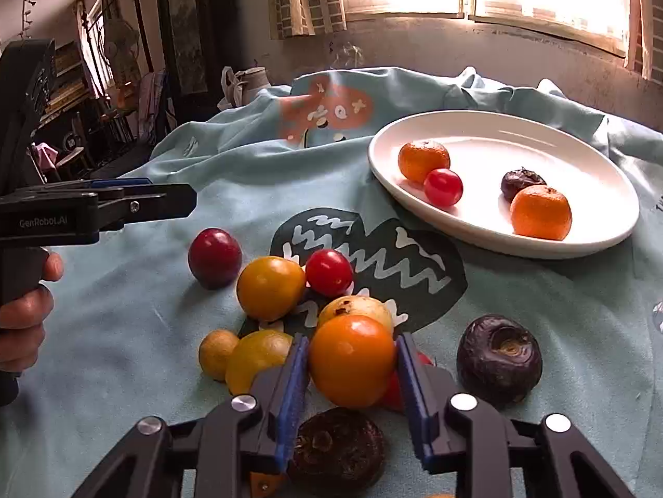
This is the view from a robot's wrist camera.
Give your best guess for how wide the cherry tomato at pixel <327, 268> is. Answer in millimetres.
~29 millimetres.
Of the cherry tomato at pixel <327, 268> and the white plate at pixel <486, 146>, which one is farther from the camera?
The white plate.
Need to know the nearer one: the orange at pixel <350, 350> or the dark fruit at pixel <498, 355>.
The orange.
